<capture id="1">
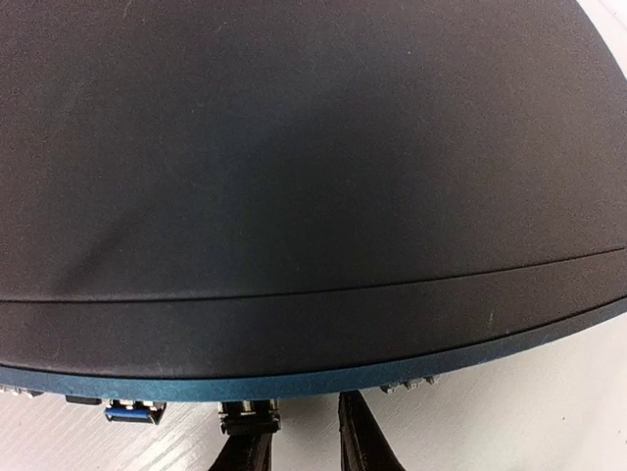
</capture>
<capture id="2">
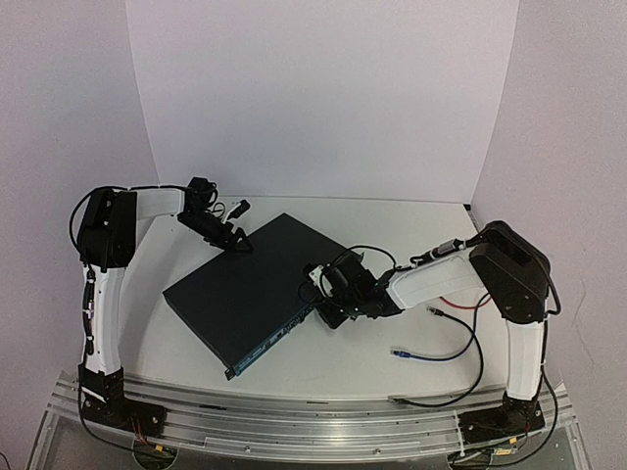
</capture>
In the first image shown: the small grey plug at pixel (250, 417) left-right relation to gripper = Left
